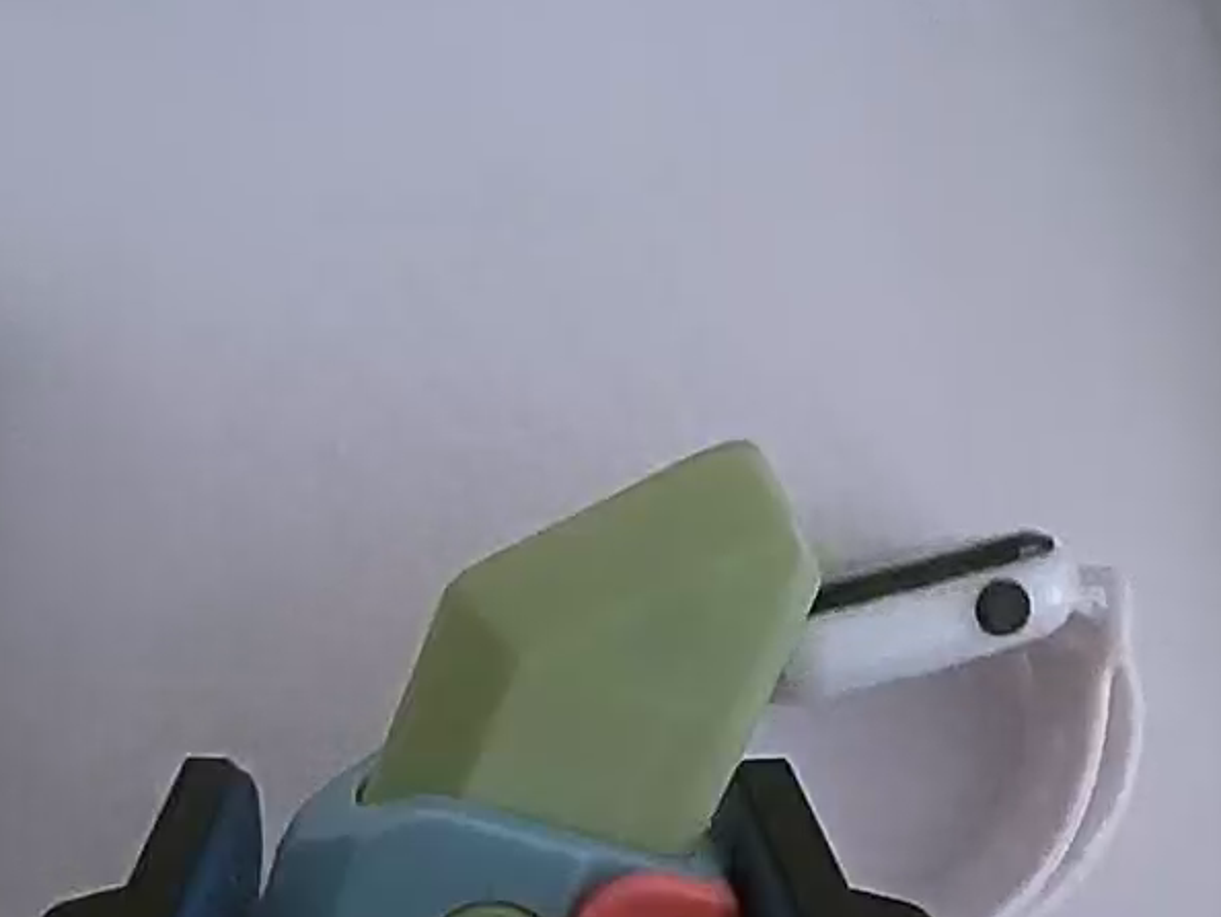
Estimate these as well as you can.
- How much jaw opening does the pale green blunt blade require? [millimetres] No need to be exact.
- My estimate is 27 mm.
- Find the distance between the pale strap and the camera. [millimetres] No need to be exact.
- Looks like 133 mm.
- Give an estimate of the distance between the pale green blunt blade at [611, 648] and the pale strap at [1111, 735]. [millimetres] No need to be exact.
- 75 mm or so.
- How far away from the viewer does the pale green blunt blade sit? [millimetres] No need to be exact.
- Its depth is about 98 mm.
